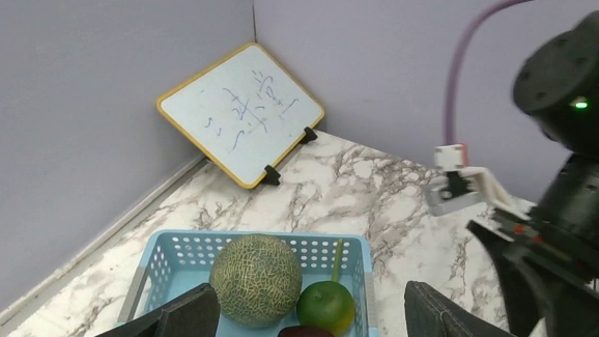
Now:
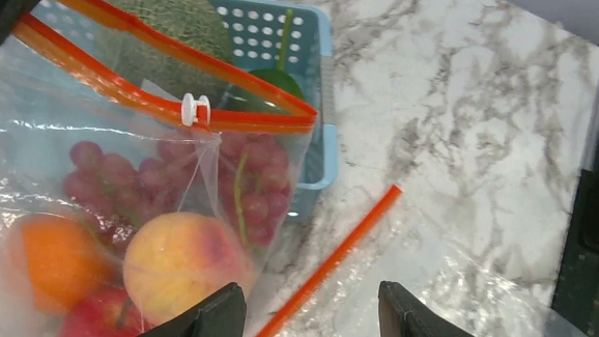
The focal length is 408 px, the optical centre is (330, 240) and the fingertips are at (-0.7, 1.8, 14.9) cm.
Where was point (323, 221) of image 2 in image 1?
out of view
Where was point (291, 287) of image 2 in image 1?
out of view
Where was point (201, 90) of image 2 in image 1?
[281, 306]
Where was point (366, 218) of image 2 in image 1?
out of view
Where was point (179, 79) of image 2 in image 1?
[267, 302]
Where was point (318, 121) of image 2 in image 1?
[364, 324]
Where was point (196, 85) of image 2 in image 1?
[278, 304]
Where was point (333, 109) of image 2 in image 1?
[375, 303]
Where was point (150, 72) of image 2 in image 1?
[249, 299]
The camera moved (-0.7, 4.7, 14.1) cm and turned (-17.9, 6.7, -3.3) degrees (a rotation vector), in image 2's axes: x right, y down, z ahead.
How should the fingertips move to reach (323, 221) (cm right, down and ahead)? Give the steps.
Match in image 1: out of view, so can't triangulate
Estimated depth ≈ 40.2 cm
Right of the camera = (x - centre x) * depth / focal length = (323 - 330) * 40.2 / 408 = -0.7 cm
Down from the camera = (y - centre y) * depth / focal length = (221 - 240) * 40.2 / 408 = -1.9 cm
From the fingertips = (right, down, depth) - fingertips = (-0.7, -1.9, 40.2) - (-0.7, 1.8, 14.9) = (0.0, -3.7, 25.3) cm
If I closed now, would that point be between the fingertips? no
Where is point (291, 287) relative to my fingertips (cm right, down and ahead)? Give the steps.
Match in image 1: out of view, so can't triangulate
Estimated depth ≈ 36.9 cm
Right of the camera = (x - centre x) * depth / focal length = (291 - 330) * 36.9 / 408 = -3.5 cm
Down from the camera = (y - centre y) * depth / focal length = (287 - 240) * 36.9 / 408 = 4.3 cm
From the fingertips = (right, down, depth) - fingertips = (-3.5, 4.3, 36.9) - (-0.7, 1.8, 14.9) = (-2.8, 2.5, 22.0) cm
If I closed now, would that point be between the fingertips? no
